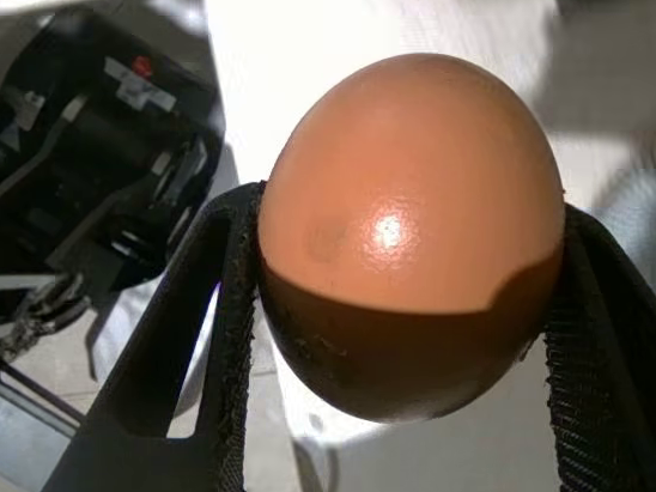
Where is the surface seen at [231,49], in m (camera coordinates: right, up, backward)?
(-0.055, 0.112, -0.445)

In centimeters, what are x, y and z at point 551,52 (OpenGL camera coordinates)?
(12.4, 10.7, -42.8)

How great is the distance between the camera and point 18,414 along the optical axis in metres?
0.45

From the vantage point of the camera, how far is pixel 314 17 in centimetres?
43.5

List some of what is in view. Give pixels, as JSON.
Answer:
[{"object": "egg", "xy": [410, 182]}]

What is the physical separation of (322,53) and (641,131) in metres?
0.18

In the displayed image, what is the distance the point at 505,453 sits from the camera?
19.34 inches

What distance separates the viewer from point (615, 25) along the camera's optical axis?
42.1 centimetres

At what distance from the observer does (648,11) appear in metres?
0.42

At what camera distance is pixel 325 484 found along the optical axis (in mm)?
526

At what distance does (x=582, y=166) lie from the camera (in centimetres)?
44.3

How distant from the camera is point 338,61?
1.444ft
